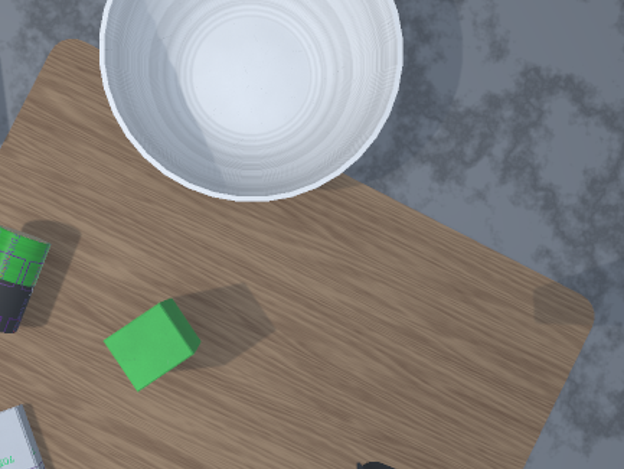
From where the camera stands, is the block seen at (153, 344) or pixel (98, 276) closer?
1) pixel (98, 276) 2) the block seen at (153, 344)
2) the block seen at (153, 344)
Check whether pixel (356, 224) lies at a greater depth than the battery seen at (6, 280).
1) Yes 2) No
1) Yes
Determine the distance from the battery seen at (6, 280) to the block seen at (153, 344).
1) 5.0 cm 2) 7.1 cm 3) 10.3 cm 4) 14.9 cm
3) 10.3 cm
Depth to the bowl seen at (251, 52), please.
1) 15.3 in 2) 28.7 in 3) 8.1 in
1) 15.3 in
